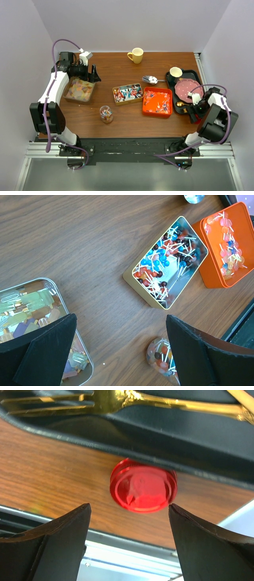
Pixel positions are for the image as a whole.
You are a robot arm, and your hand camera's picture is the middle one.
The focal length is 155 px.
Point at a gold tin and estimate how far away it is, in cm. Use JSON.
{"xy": [131, 276], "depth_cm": 30.5}
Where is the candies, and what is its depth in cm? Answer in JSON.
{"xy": [16, 318], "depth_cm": 25.9}
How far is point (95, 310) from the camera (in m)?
0.32
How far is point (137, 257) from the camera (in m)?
0.35
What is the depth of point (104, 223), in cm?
32.7
